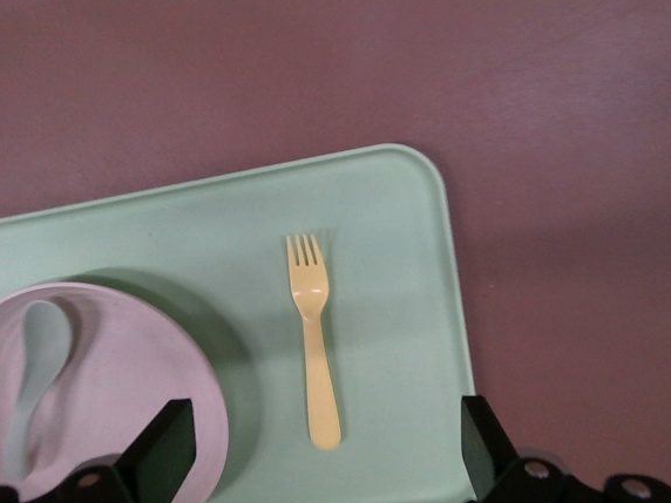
Operator: Find the fork. Give the pixel, then the depth in cm. It may not be in the frame, in which case answer "unknown".
Robot: [313, 341], 31.0 cm
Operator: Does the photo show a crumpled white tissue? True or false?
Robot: False
